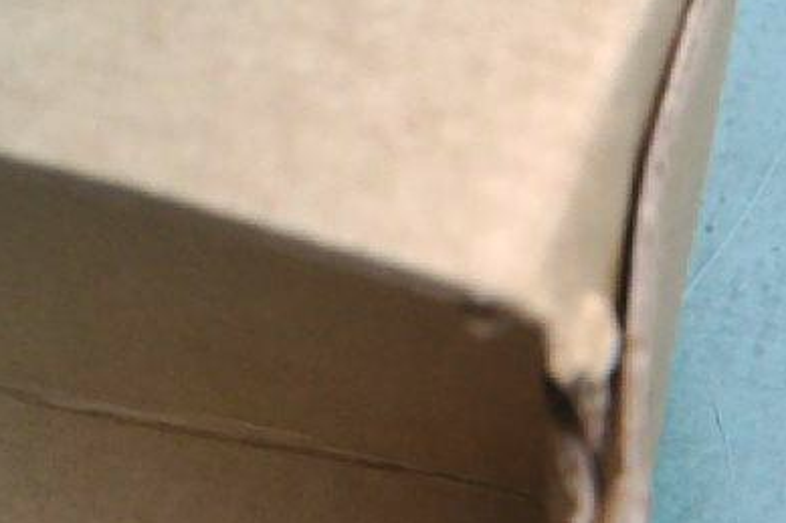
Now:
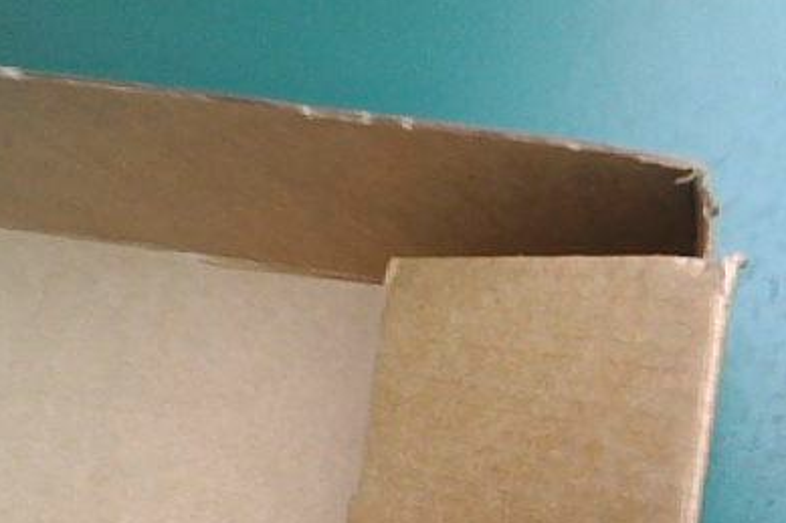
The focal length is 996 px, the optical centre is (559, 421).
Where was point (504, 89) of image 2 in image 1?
out of view
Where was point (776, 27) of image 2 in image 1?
out of view
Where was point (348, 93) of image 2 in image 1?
out of view
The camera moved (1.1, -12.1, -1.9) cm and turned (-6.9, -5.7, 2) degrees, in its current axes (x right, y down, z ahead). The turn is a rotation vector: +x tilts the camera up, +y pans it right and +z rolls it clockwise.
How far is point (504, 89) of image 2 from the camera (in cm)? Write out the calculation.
Same point in image 1: out of view, so can't triangulate
Estimated depth ≈ 30.3 cm
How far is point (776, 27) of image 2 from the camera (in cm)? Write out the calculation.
Same point in image 1: out of view, so can't triangulate
Estimated depth ≈ 29.0 cm
